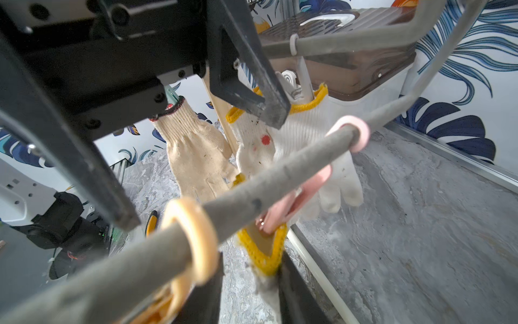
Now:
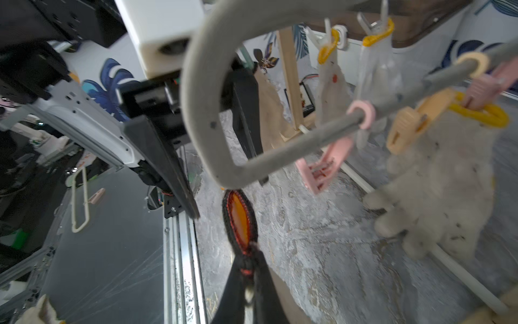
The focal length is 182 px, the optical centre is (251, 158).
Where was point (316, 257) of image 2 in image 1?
out of view
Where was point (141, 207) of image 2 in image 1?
[39, 274]
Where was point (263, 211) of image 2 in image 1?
hidden
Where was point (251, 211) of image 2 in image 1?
moved
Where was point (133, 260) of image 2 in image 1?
out of view
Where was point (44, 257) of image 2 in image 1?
out of view
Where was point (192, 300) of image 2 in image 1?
out of view
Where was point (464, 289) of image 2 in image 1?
out of view
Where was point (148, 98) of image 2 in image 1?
moved
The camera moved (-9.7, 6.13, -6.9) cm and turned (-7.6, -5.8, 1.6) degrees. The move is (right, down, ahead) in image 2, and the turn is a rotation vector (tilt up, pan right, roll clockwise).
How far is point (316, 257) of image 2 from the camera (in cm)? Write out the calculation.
Same point in image 1: out of view, so can't triangulate
Estimated depth ≈ 33.1 cm
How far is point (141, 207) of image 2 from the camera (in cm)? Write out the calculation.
Same point in image 1: (39, 274)
Lens distortion: small, but non-square pixels can throw off triangulation
Estimated depth ≈ 57.2 cm
